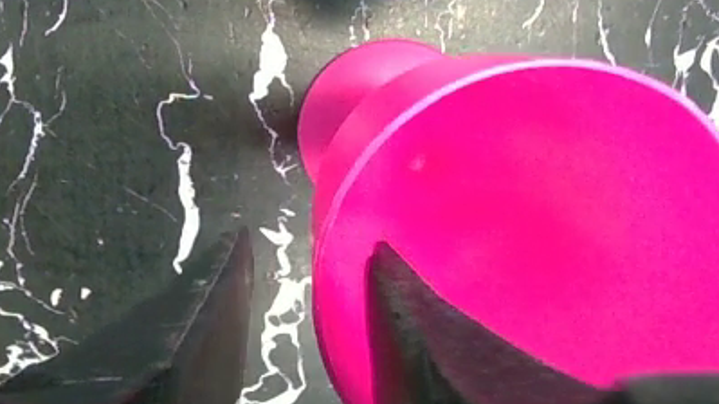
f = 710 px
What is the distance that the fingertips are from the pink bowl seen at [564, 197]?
71 mm in a straight line.
